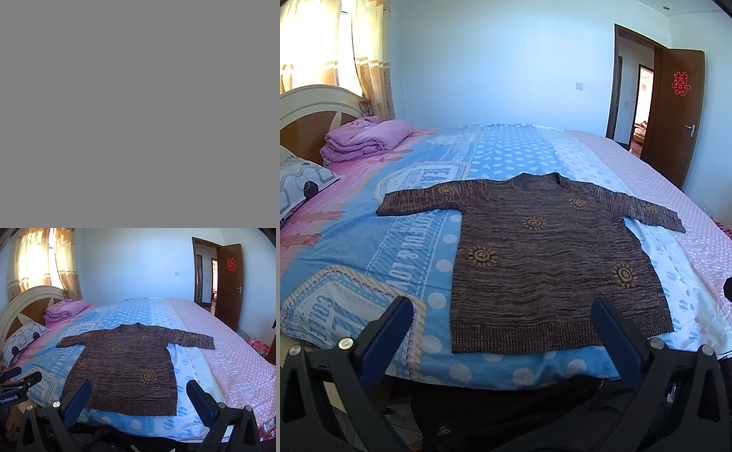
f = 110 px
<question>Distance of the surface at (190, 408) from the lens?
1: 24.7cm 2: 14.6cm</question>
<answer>1</answer>
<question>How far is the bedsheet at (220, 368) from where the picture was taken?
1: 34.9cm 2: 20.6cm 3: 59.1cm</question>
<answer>1</answer>
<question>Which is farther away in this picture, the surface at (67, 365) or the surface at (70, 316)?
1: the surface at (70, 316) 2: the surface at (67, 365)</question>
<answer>1</answer>
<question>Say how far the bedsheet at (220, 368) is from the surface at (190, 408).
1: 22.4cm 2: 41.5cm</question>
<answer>1</answer>
